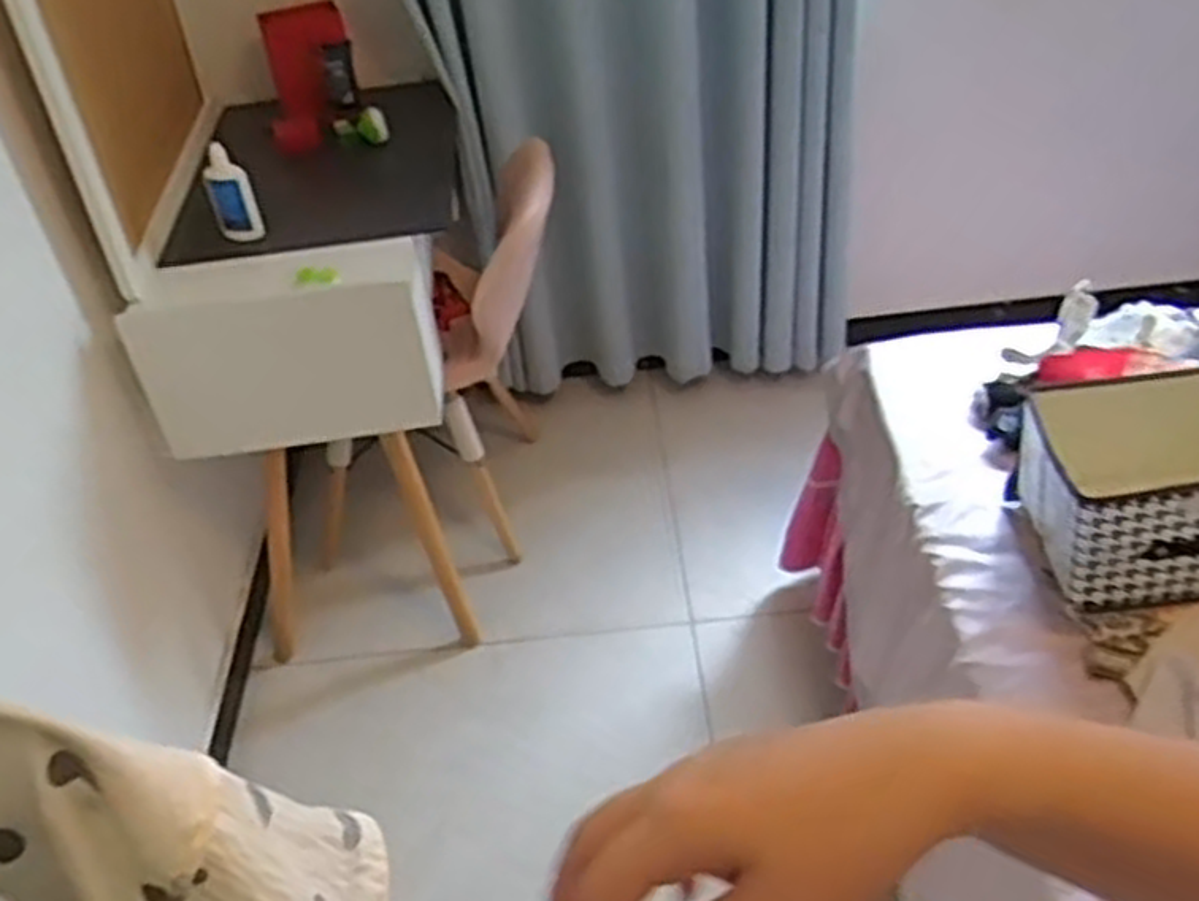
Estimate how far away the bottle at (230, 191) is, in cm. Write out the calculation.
Opposite edges: (212, 141), (248, 242)
Physical size ≈ 15.9 cm
Apparent size = √((248 - 212)² + (242 - 141)²) = 107 px
Focal length ≈ 1100 px
Distance from the camera = focal length × physical size / apparent size = 1100 × 15.9 / 107 = 163.5 cm
